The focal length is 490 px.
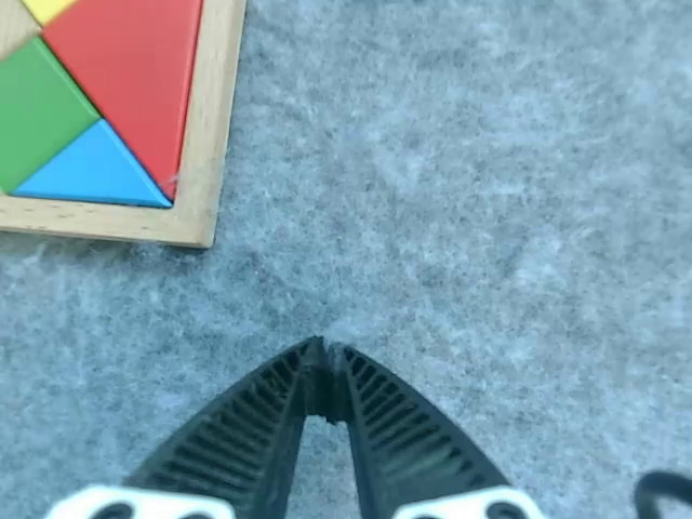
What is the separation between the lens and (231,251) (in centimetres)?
14.1

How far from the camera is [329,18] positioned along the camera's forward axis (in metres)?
0.149

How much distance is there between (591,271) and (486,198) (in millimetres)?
34

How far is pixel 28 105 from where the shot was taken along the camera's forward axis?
0.141 metres

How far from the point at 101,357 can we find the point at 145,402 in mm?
19

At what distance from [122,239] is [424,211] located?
0.085 meters

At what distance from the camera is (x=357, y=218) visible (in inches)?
5.48

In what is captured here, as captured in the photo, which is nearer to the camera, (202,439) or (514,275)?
(202,439)

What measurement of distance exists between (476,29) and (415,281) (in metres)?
0.077

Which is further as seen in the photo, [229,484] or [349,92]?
[349,92]

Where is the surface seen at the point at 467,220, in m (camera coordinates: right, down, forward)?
(0.030, -0.011, 0.136)

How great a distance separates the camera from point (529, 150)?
5.42 inches

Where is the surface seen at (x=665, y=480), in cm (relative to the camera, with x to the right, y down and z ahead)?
(7.8, 5.6, 12.4)

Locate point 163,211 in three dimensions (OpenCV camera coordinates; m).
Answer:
(-0.054, -0.014, 0.136)

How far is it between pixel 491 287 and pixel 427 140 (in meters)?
0.046

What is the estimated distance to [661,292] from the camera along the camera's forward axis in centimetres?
13.0

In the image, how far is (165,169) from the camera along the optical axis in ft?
0.448

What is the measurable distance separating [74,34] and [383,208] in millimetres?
105

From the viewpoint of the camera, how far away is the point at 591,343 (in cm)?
13.0

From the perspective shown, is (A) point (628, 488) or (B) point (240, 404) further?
(A) point (628, 488)

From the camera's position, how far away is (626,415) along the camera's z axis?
12.7 centimetres
